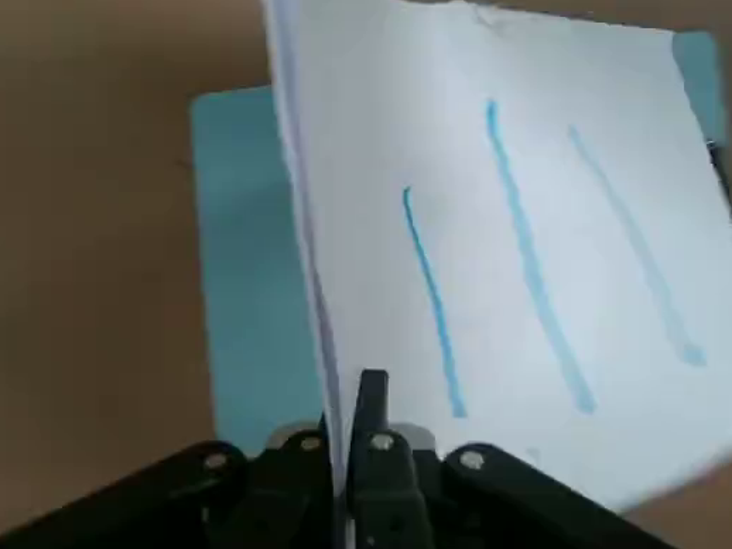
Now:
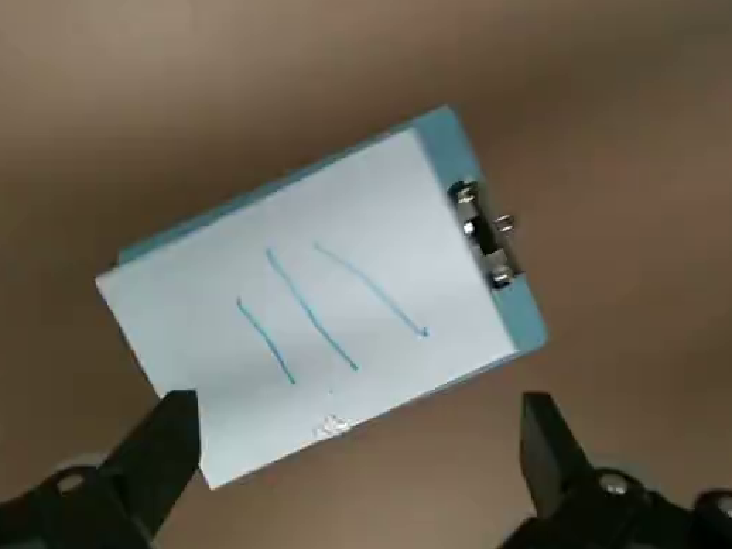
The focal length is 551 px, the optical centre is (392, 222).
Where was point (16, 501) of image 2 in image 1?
on the gripper
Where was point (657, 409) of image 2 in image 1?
out of view
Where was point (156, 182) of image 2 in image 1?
hidden
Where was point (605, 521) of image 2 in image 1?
on the gripper
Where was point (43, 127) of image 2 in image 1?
out of view
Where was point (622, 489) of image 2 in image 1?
on the gripper
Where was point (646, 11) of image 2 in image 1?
out of view
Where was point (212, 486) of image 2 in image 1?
hidden
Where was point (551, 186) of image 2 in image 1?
out of view
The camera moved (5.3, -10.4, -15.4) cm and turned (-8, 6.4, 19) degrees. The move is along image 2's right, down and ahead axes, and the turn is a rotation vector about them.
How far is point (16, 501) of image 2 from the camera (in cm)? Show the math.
In image 1: it moves with the camera, so can't triangulate
Estimated depth: about 9.6 cm
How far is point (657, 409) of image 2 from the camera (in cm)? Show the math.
In image 1: out of view, so can't triangulate
Estimated depth: about 48.8 cm
